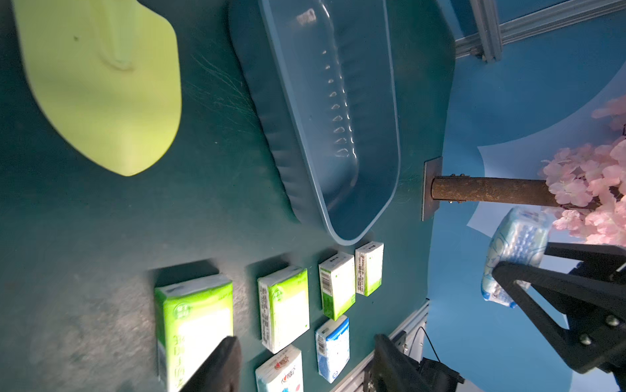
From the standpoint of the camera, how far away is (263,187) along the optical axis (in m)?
0.228

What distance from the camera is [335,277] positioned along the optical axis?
288 mm

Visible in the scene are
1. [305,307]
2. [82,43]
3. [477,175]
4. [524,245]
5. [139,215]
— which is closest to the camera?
[82,43]

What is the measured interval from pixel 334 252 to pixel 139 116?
26.4cm

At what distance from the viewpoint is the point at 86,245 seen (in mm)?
135

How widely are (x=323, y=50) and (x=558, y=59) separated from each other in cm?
69.2

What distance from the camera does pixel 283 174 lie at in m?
0.223

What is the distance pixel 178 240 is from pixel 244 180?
7.3cm

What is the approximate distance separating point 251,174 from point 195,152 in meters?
0.053

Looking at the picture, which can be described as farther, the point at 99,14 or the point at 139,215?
the point at 139,215

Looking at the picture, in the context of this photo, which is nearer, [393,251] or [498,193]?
[393,251]

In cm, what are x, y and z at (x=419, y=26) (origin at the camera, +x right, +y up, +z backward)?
(21.4, 31.8, -47.4)

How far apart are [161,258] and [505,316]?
835 mm

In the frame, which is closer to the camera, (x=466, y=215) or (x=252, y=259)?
(x=252, y=259)

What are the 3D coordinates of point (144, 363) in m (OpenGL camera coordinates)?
(-0.130, -0.120, -0.161)

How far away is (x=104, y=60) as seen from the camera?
0.130 metres

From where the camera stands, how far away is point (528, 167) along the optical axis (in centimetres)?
60.5

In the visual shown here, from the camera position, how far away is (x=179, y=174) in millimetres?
171

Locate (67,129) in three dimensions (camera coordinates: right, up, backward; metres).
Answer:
(-0.139, 0.035, -0.125)

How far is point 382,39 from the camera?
253 mm

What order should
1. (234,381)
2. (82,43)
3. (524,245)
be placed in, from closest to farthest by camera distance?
(234,381) → (82,43) → (524,245)

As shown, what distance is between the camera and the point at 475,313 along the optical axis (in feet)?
2.166

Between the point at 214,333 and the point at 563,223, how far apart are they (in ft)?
2.051
